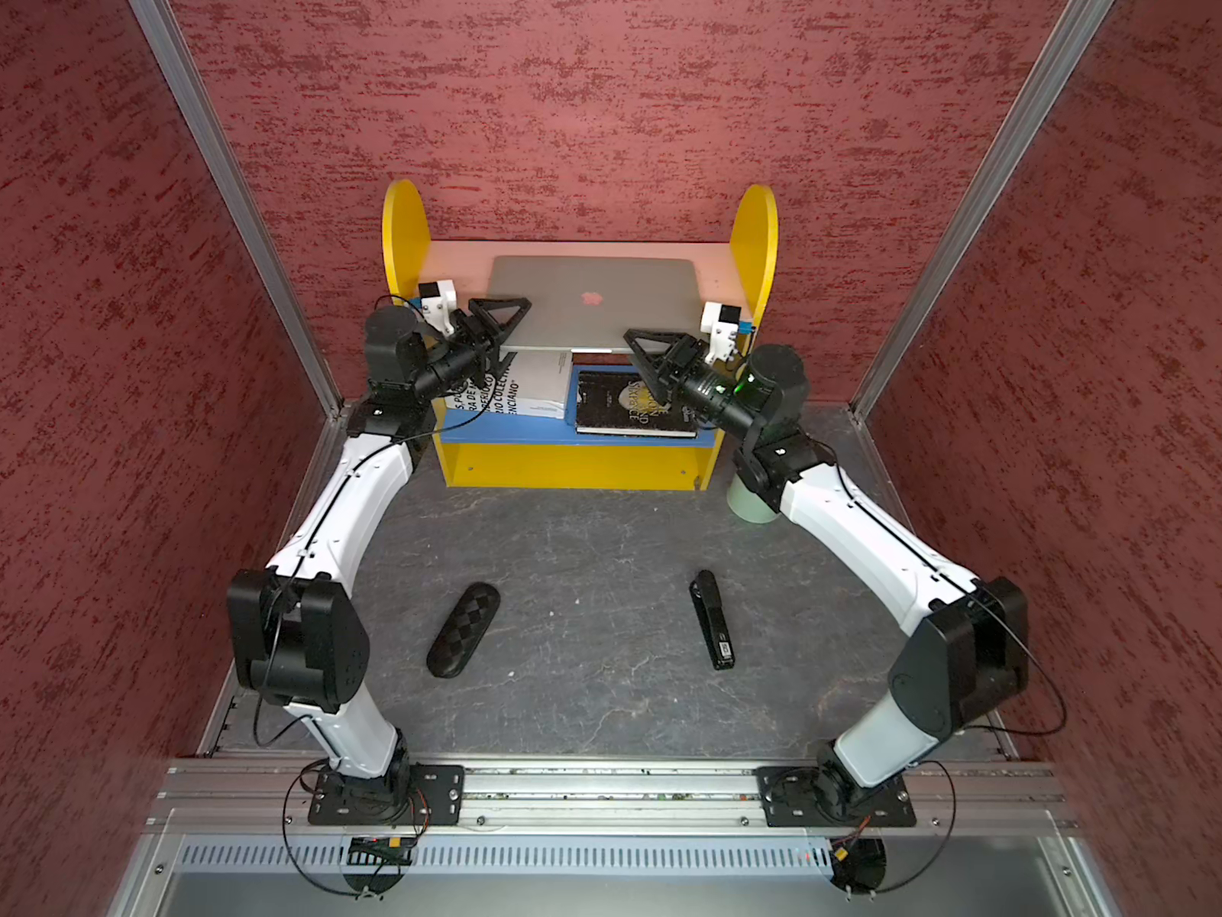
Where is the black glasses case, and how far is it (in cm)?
(467, 624), 87.5 cm
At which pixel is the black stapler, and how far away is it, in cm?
(705, 588), 90.1 cm
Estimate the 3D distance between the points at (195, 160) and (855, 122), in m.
0.988
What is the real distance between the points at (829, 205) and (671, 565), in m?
0.663
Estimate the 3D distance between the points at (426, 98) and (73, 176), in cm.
43.7
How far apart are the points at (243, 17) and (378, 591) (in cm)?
84.7
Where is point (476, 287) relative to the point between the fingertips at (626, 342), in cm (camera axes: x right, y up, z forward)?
-21.2, 10.1, 9.7
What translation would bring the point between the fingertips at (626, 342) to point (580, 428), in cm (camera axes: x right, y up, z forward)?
-5.6, -9.9, 25.9
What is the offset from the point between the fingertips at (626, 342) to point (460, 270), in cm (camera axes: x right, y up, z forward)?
-24.2, 13.5, 12.7
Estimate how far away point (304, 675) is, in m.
0.472
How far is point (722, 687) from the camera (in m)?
0.854
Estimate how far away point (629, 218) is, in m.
0.932
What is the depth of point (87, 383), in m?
0.638
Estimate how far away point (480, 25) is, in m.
0.729
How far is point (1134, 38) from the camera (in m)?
0.670
